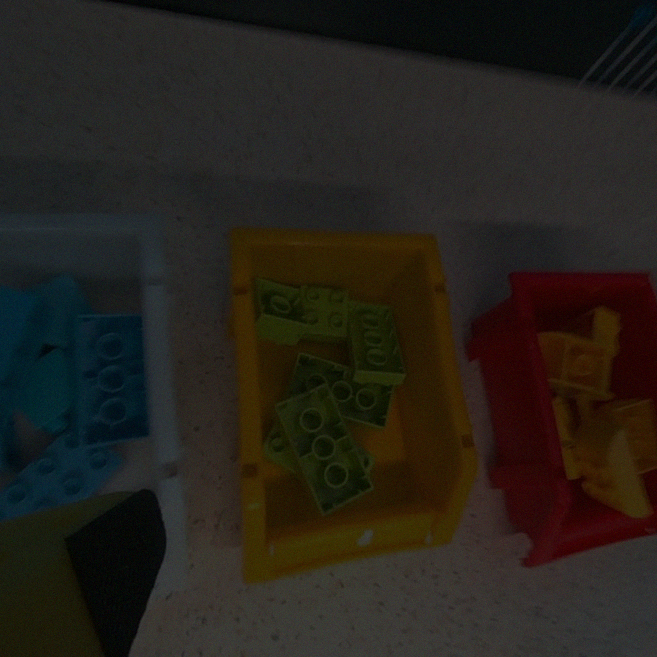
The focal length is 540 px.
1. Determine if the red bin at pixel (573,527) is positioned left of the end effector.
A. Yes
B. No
B
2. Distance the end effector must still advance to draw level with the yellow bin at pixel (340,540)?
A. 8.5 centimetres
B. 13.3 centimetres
B
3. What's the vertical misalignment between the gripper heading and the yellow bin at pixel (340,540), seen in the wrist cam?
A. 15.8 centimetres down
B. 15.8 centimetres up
A
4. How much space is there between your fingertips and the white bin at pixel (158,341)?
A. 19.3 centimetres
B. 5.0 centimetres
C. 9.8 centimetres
A
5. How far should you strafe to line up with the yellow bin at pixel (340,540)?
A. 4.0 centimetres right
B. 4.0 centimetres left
B
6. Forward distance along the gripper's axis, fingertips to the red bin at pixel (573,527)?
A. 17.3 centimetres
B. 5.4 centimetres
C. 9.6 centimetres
A
